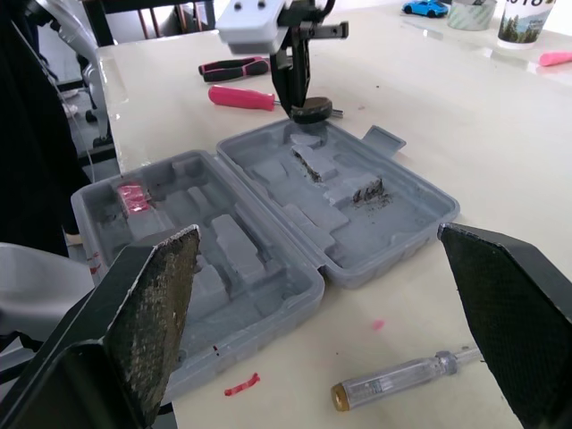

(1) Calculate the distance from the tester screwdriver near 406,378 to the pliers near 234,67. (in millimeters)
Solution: ~473 millimetres
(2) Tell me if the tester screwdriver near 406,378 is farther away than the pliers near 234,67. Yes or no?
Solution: No
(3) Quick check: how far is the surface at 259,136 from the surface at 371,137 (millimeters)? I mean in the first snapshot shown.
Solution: ~110 millimetres
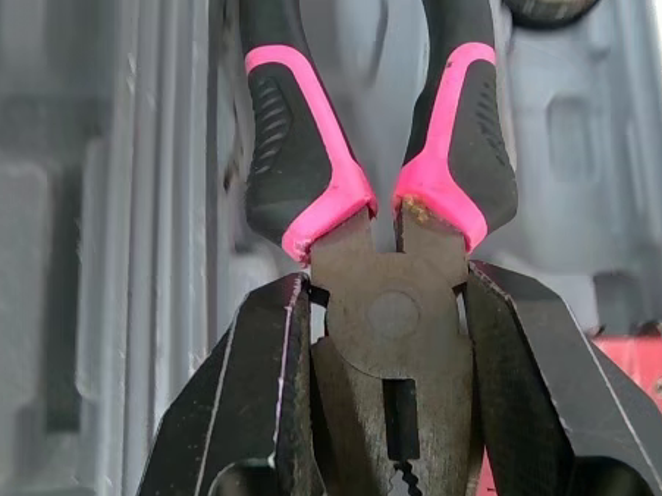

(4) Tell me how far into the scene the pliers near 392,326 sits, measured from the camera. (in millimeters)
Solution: ~86 millimetres
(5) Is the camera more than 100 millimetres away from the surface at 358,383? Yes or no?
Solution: No
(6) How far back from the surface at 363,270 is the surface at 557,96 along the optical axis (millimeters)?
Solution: ~69 millimetres
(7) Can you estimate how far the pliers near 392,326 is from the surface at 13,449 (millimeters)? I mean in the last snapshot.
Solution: ~87 millimetres
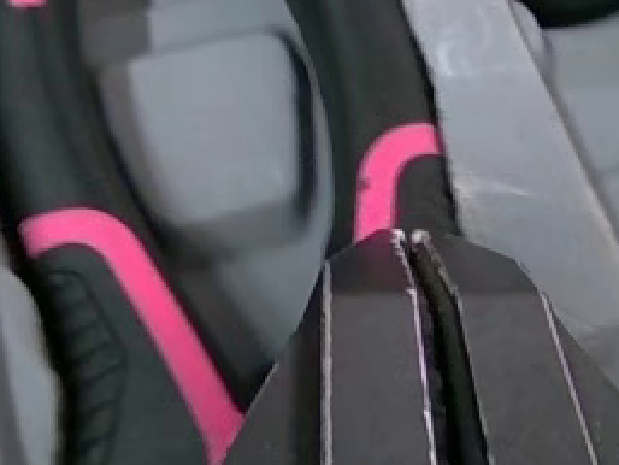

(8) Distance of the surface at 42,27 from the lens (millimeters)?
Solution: ~114 millimetres
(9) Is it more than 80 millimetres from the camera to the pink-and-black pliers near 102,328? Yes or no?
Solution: Yes
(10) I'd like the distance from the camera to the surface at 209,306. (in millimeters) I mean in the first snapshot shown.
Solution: ~221 millimetres
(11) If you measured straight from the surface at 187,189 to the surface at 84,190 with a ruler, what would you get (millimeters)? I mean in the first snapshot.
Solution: ~82 millimetres
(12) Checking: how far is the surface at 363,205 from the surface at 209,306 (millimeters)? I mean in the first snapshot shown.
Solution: ~150 millimetres
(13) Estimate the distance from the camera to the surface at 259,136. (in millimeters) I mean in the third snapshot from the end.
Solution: ~349 millimetres
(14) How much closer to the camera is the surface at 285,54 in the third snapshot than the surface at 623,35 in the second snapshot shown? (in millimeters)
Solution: 32 millimetres
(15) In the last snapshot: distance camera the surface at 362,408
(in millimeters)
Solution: ~66 millimetres
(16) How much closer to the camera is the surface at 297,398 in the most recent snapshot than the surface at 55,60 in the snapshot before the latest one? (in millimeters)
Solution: 67 millimetres
